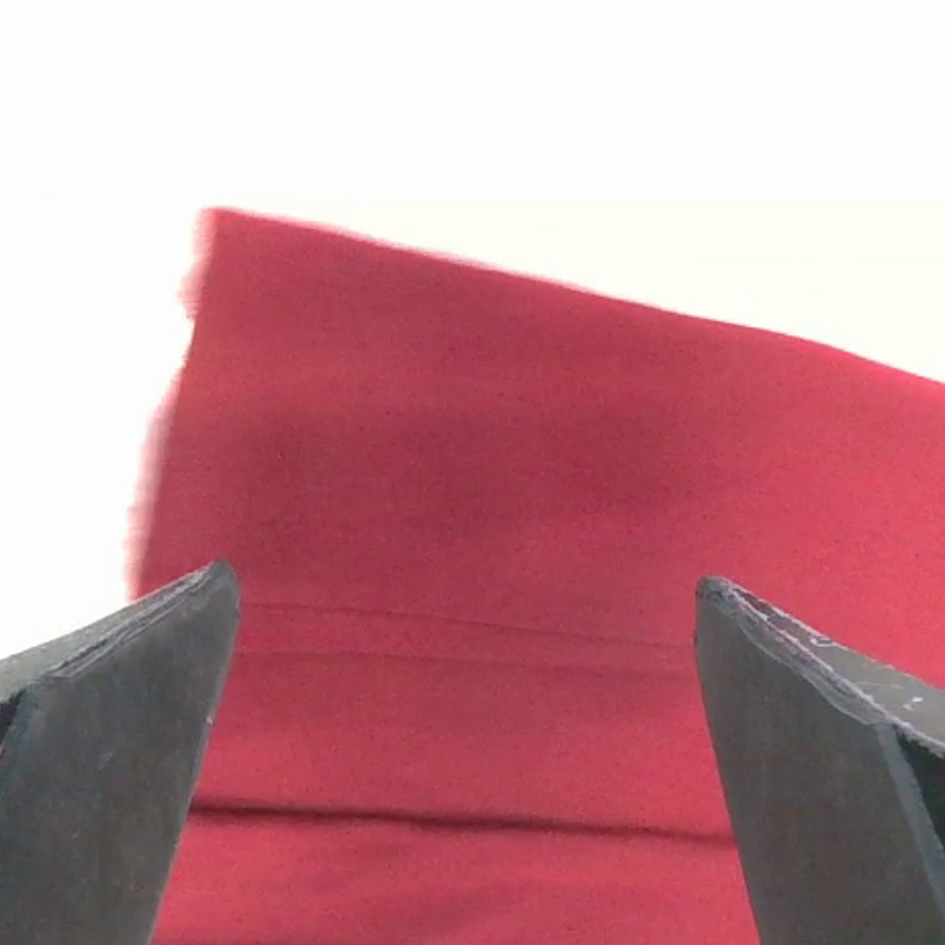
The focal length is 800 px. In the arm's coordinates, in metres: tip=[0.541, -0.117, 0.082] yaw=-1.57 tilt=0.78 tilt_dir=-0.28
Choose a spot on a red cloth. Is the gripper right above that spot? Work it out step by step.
Red cloth: pixel (467, 479)
Where the gripper would land: (414, 535)
Gap right in the picture ~ 0.013 m
Gap up in the picture ~ 0.014 m
Picture right, in the arm's axes = (cos(yaw), sin(yaw)) = (cos(-1.57), sin(-1.57)) = (0.001, -1.000)
Picture up, in the arm's axes = (-sin(yaw), cos(yaw)) = (1.000, 0.001)
Move = gap right * picture right + gap up * picture up = 0.013 * (0.001, -1.000) + 0.014 * (1.000, 0.001) = (0.014, -0.013) m
Goal = tip + move = (0.541, -0.117) + (0.014, -0.013) = (0.555, -0.130) m
Distance to move = sqrt(0.014**2 + (-0.013)**2) = 0.019 m
Lined up (within 0.02 m)? 0.019 < 0.02, so yes
